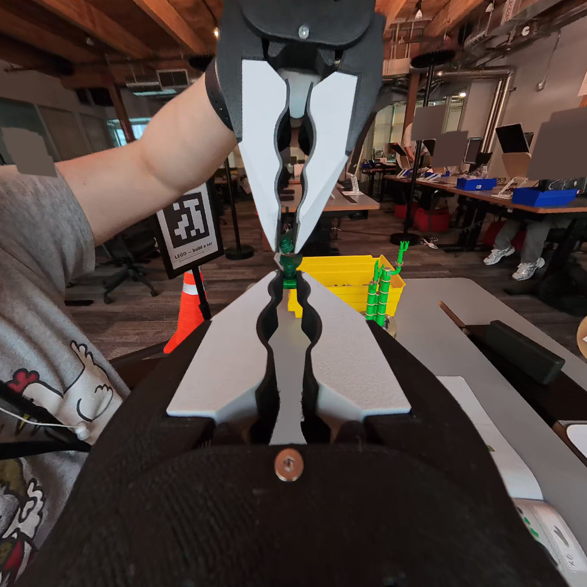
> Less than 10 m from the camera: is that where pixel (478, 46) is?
Yes.
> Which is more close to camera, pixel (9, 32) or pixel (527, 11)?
Pixel (527, 11).
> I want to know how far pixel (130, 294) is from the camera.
2.40 m.
